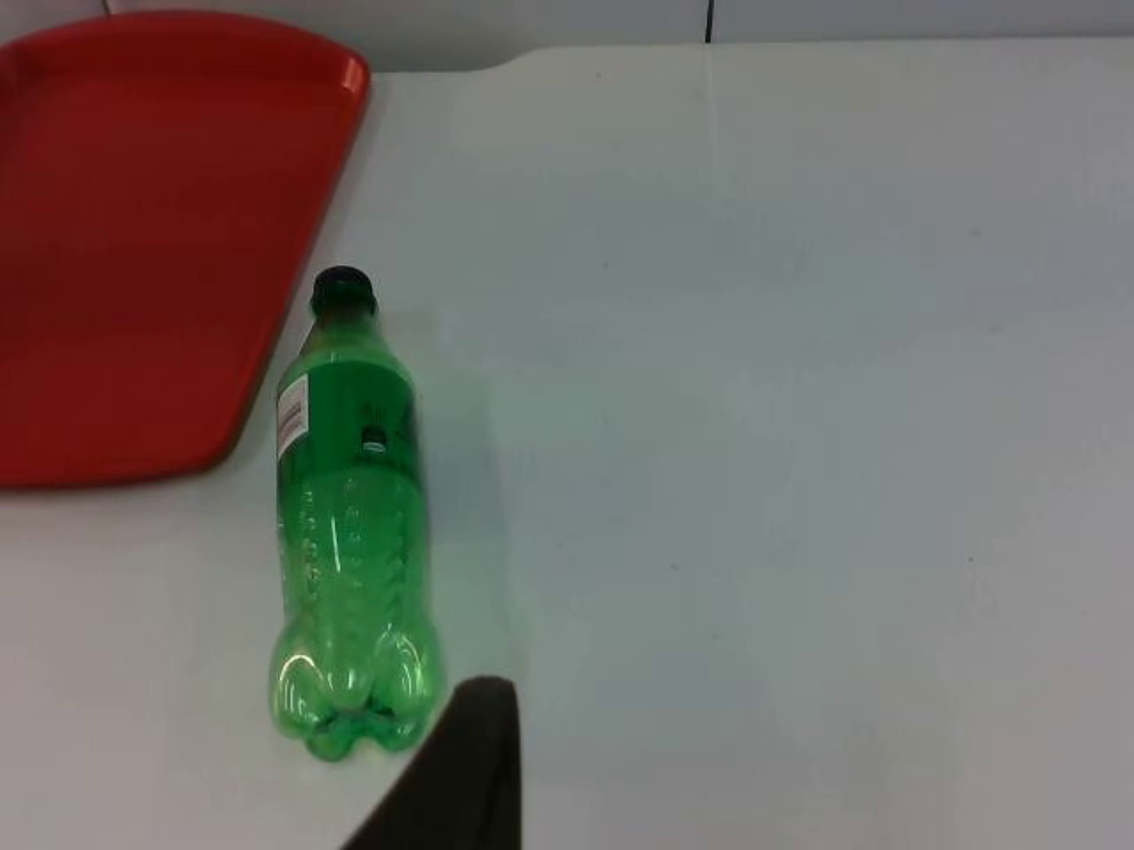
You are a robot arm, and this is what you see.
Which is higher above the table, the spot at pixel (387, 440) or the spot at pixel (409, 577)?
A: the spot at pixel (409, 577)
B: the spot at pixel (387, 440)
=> B
